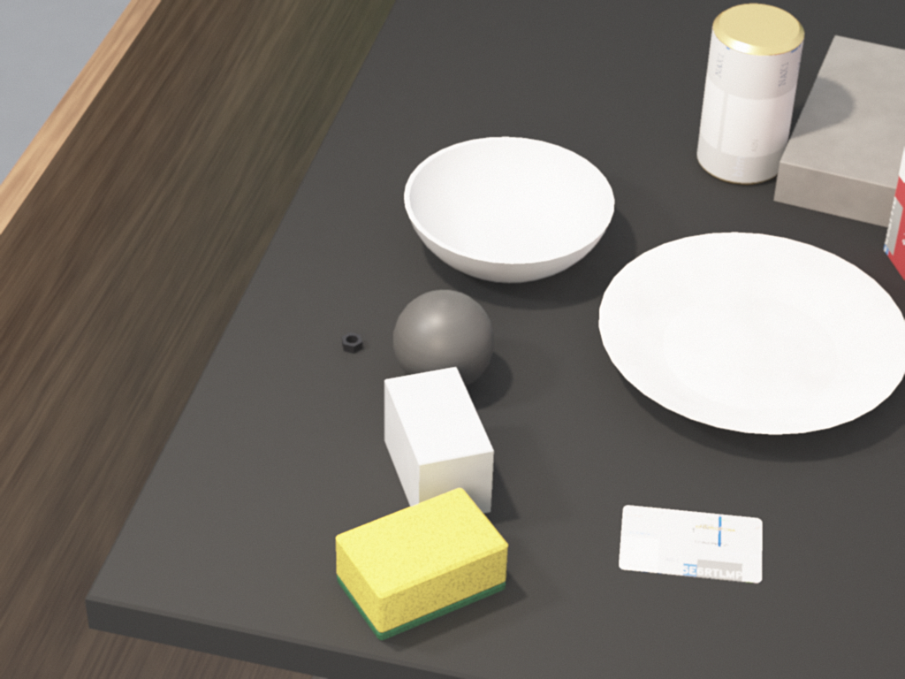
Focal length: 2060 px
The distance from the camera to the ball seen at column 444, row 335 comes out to 4 feet.
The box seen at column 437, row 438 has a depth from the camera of 4 feet.
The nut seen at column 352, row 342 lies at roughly 5 feet from the camera.
